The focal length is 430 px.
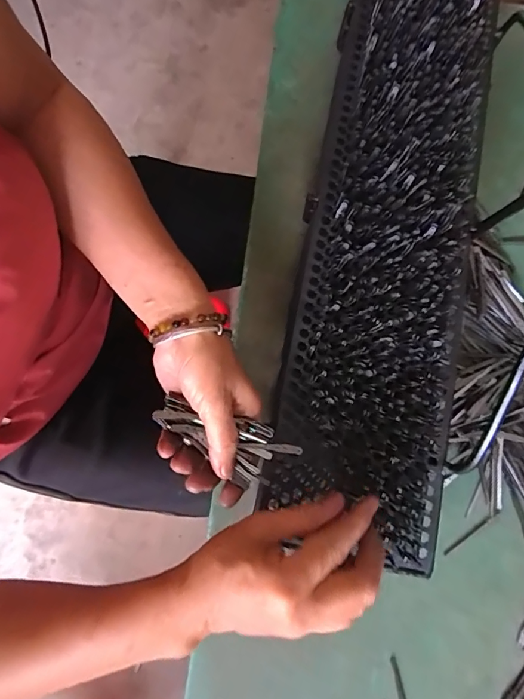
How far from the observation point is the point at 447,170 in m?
0.37

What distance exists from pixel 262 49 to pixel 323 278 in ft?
3.62

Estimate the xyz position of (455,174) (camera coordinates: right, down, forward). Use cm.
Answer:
(17.3, -16.0, 37.0)

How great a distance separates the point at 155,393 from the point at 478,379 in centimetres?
33.0

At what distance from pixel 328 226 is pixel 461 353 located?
7.63 inches

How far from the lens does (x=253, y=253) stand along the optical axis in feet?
1.45

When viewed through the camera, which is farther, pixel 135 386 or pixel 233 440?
pixel 135 386

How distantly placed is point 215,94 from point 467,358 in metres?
1.07

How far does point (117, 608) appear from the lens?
0.29 meters

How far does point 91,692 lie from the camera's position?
1.00 meters

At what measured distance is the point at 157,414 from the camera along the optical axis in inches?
12.52

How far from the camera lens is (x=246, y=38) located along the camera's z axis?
1.14 m

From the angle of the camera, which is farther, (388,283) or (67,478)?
(67,478)

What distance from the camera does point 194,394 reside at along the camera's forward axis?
0.995 feet

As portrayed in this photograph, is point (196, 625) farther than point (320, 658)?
No

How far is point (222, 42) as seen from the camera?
1143mm

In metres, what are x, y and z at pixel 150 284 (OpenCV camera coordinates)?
(-0.083, -0.051, 0.310)

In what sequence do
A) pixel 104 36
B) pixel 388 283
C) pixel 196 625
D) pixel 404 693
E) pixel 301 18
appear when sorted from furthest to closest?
1. pixel 104 36
2. pixel 301 18
3. pixel 404 693
4. pixel 388 283
5. pixel 196 625

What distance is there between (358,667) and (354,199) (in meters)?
0.41

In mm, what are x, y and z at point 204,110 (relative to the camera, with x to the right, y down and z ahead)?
(-160, -674, 1123)

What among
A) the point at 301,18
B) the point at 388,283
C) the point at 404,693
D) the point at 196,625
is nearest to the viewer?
the point at 196,625

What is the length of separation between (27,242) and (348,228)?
246 millimetres

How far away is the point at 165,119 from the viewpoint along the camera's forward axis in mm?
1158
